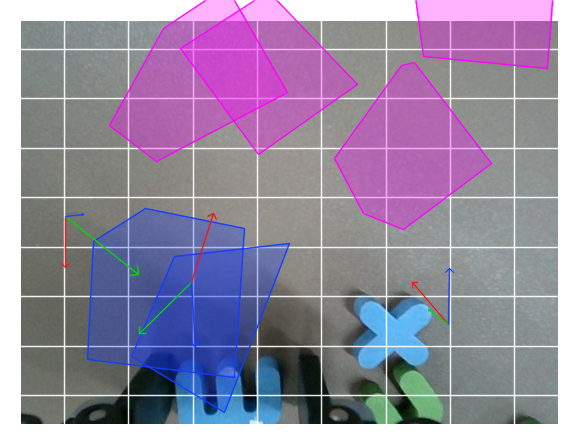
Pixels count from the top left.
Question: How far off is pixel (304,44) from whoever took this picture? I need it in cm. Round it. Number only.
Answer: 14

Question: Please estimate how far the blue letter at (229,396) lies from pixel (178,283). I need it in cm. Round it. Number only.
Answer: 4

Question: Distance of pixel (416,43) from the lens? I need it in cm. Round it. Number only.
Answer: 14

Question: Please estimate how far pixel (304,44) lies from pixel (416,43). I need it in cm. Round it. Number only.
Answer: 4

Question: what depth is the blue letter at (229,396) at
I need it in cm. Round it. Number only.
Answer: 15

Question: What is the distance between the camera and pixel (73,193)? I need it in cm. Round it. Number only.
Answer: 14

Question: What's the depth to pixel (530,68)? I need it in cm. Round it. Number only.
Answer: 14

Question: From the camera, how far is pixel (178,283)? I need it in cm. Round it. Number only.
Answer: 14

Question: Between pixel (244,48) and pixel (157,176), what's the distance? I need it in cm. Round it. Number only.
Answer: 5

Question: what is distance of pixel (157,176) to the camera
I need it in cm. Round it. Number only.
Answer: 14

